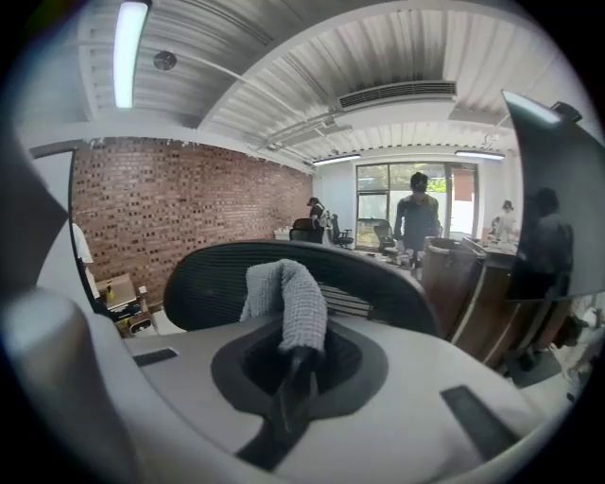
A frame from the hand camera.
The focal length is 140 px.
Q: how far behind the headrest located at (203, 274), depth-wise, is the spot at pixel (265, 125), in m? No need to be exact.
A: Roughly 1.8 metres.
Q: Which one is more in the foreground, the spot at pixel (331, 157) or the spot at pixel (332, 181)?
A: The spot at pixel (331, 157).
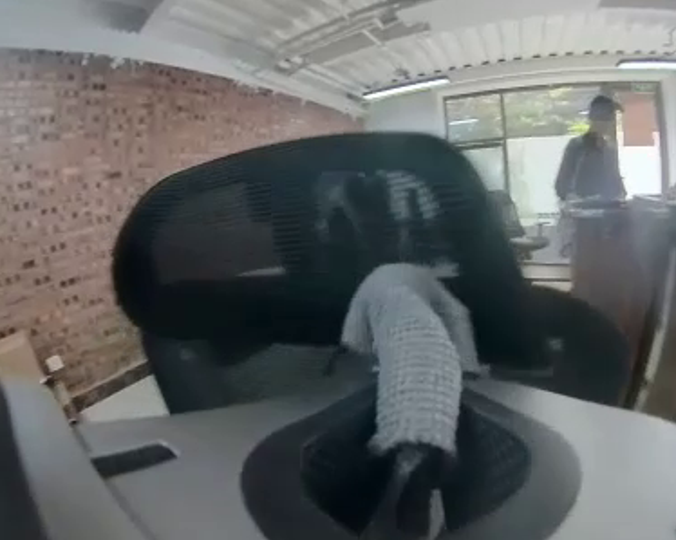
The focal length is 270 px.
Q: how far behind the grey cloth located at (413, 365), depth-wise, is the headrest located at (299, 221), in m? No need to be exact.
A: Roughly 0.1 metres.
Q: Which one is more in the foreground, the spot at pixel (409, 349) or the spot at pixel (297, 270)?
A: The spot at pixel (409, 349).
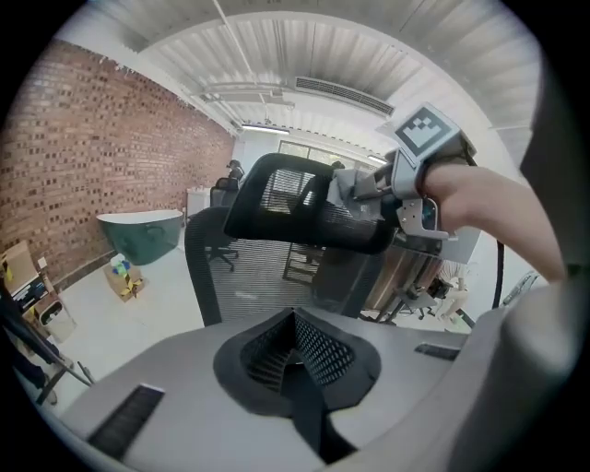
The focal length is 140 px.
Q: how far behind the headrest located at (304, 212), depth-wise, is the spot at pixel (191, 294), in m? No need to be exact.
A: Roughly 0.8 metres.
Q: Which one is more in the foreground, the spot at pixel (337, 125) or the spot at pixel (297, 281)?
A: The spot at pixel (297, 281).
